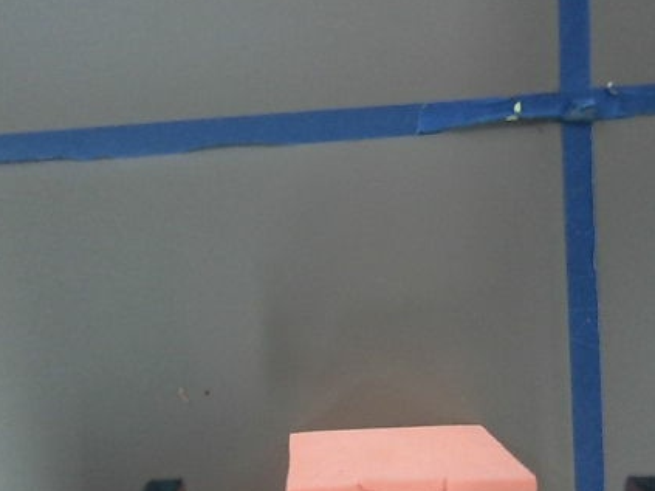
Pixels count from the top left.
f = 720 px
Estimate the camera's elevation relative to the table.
The camera is at 8.8 inches.

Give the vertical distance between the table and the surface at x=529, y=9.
It's 0.0 inches up.

